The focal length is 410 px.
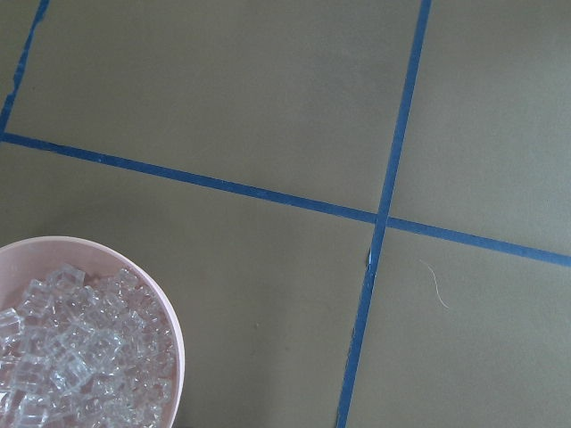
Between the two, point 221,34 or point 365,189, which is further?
point 221,34

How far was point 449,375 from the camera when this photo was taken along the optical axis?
1.249 feet

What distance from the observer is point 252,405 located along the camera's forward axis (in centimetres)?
38.2

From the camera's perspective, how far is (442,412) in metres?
0.376

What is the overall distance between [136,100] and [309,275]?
25.2 cm

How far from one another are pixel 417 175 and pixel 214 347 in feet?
0.843

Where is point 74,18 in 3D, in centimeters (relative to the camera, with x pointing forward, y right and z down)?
(44.3, -22.8, -21.0)

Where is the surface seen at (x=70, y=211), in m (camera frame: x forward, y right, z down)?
(0.412, -0.216, -0.001)

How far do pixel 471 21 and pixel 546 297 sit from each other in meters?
0.287

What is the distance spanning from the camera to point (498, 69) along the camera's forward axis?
16.57 inches

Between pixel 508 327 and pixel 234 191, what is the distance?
0.291 meters

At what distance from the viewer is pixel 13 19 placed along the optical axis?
44.5 centimetres

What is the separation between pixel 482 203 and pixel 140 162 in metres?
0.341

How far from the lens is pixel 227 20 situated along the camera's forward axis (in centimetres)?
43.7

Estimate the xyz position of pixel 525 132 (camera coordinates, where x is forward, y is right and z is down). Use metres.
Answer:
(0.411, 0.239, -0.080)

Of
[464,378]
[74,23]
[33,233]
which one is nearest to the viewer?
[464,378]

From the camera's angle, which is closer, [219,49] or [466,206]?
[466,206]

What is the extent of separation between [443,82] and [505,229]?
0.159m

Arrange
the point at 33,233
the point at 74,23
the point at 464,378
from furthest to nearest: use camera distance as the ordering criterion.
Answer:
1. the point at 74,23
2. the point at 33,233
3. the point at 464,378

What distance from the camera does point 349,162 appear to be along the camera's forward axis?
0.411 meters

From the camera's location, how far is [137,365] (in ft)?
1.139

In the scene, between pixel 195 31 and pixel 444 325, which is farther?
pixel 195 31

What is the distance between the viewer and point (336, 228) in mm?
402
